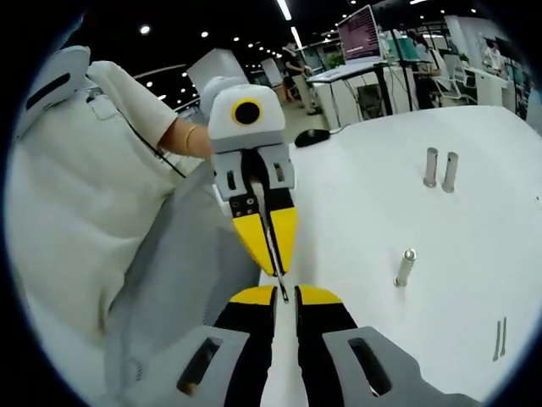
Is the spot at pixel (417, 174) less than 40 cm out from the lens? (yes/no) yes
I need the actual distance from the spot at pixel (395, 91) to the spot at pixel (365, 203), not the on-screen one. (Unit: centimeters) Reply in plain English. My estimate is 196.7 cm.
How far does the camera sit from the spot at pixel (384, 139) in centimeters? Reply in plain English. 37.3 cm from the camera.
Of the spot at pixel (323, 133) and the spot at pixel (365, 203), which lies nearer to the camera? Reply in plain English. The spot at pixel (365, 203) is closer.
